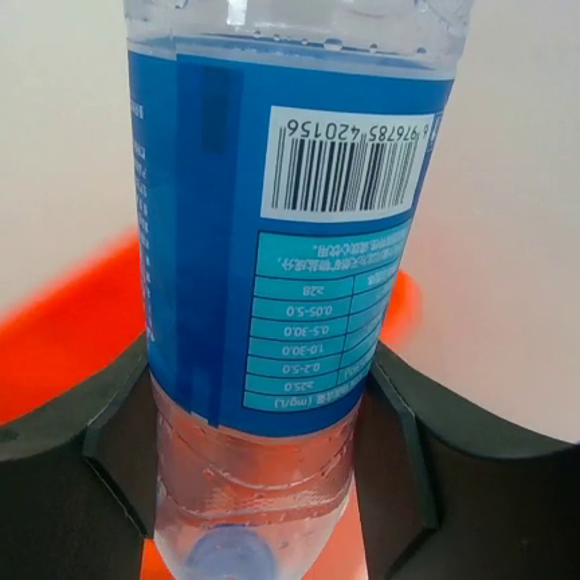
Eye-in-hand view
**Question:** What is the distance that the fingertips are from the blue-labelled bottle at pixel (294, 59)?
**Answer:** roughly 9.4 cm

